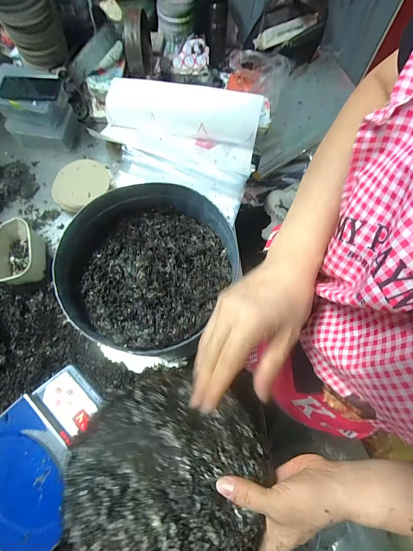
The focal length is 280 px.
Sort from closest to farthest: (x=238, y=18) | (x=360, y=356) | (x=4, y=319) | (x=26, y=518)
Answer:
(x=360, y=356), (x=26, y=518), (x=4, y=319), (x=238, y=18)

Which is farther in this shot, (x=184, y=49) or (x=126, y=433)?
(x=184, y=49)

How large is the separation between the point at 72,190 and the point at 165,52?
697 mm

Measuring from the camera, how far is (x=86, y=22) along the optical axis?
101.3 cm

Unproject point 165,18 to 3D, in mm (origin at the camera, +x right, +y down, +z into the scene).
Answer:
(-148, -923, 1079)

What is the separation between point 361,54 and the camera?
1.262 m

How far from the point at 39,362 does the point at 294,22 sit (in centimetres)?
137.6

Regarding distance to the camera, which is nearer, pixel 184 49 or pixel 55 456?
pixel 55 456

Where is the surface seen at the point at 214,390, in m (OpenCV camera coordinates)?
(0.006, 0.096, 0.223)

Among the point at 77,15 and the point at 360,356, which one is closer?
the point at 360,356

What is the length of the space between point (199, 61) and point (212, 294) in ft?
3.627

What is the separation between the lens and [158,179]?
893 millimetres

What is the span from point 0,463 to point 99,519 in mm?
469

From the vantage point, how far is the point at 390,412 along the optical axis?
0.663 ft

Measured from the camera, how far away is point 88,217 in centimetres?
36.9

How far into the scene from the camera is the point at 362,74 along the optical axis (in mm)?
1330

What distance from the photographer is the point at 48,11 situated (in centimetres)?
88.9

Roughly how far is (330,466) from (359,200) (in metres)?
0.261

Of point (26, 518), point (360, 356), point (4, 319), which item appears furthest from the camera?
point (4, 319)

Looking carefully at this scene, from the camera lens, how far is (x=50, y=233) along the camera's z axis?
0.839 metres

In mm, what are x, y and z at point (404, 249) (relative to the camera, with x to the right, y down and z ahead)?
(127, -16, 176)

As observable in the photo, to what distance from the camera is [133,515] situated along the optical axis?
0.241 m

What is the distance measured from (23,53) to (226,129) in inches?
26.52
